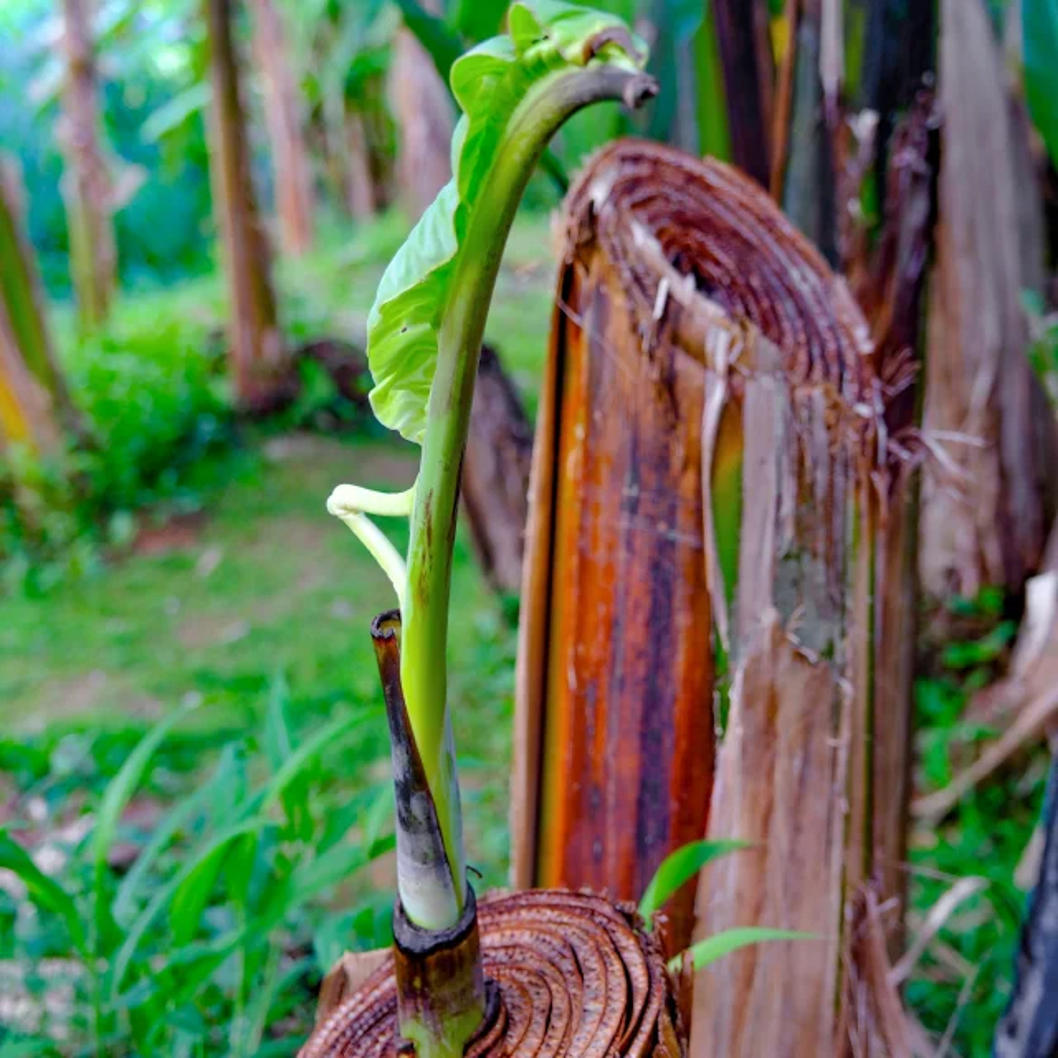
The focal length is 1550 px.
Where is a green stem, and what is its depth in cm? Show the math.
Position in the image: (453, 420)
Opposite edges: (407, 910), (539, 83)
Size in the image = √((539 − 407)² + (910 − 83)²) = 837 px
True size ≈ 37.0 cm
Distance = focal length × true size ÷ size in the image = 1550 × 37.0 ÷ 837 = 68.5 cm
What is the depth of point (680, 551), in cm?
92.6
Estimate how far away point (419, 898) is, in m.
0.715
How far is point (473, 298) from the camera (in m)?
0.681
